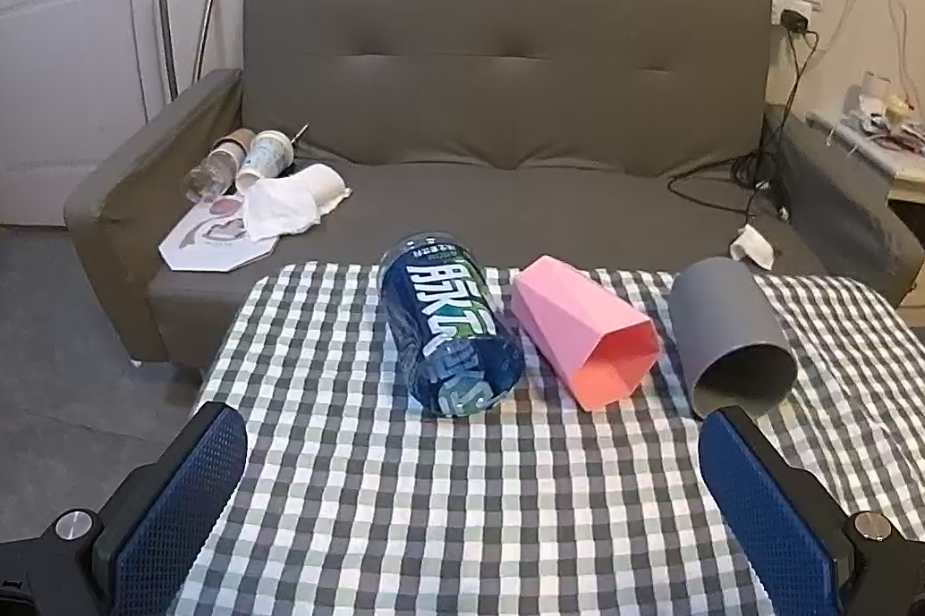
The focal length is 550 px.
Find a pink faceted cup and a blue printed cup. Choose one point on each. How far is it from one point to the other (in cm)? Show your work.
Pink faceted cup: pixel (584, 340), depth ≈ 30.8 cm
Blue printed cup: pixel (450, 331), depth ≈ 29.0 cm
Difference in the image plane ≈ 7.6 cm
Depth difference = 30.8 − 29.0 = 1.8 cm
Distance = √(difference in the image plane² + depth difference²) = √(7.6² + 1.8²) = 7.8 cm
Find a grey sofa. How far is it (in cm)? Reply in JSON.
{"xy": [493, 141], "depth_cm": 113.4}
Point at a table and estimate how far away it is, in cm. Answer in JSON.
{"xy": [493, 579], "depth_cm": 23.0}
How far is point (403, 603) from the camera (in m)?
0.216
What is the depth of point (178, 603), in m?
0.195
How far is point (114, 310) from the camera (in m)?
0.780
